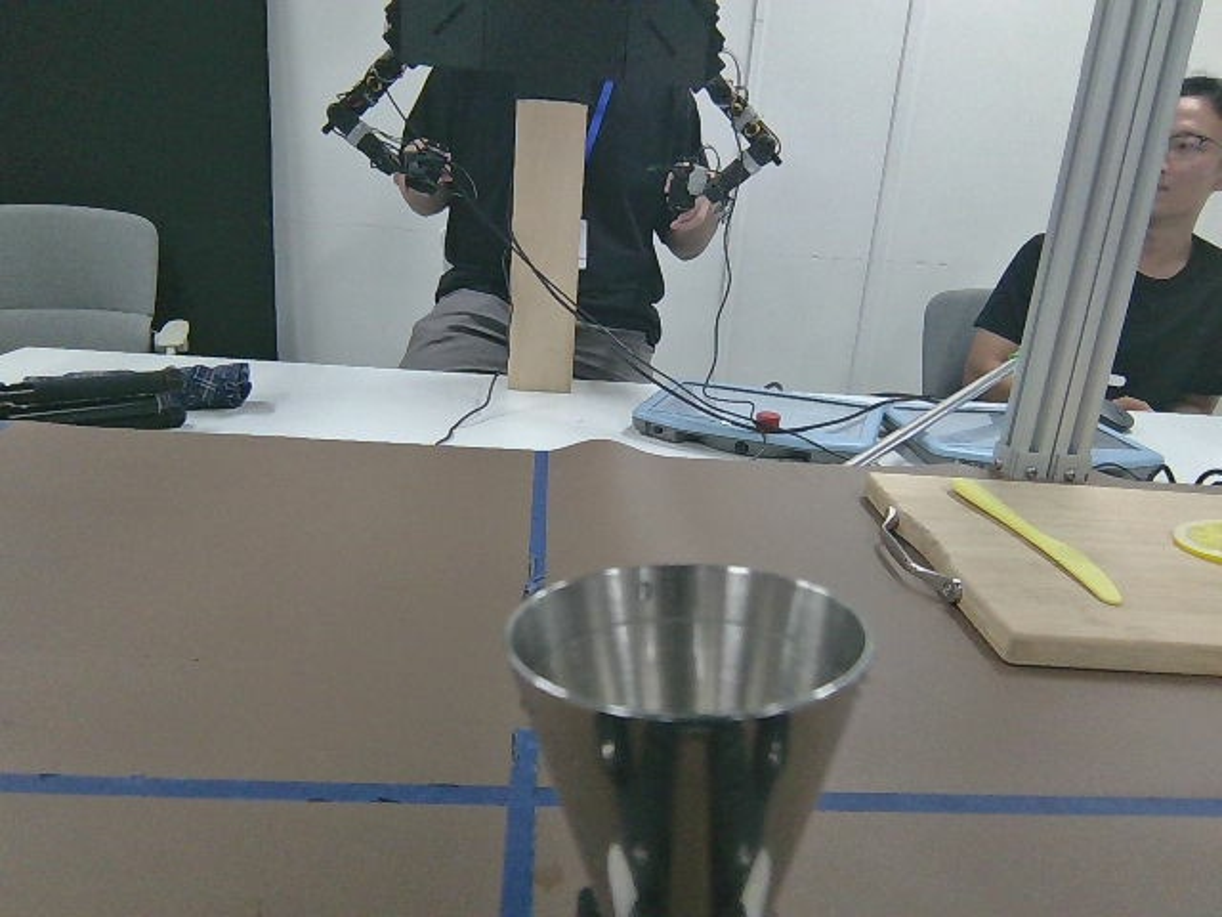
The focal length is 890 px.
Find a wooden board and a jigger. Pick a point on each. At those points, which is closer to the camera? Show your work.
Wooden board: pixel (1024, 602), depth ≈ 45.7 cm
Jigger: pixel (655, 721), depth ≈ 16.4 cm
Compare the depths: 16.4 < 45.7
Closer: jigger
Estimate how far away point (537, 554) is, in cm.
51.3
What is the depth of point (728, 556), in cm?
53.1
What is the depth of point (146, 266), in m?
2.179
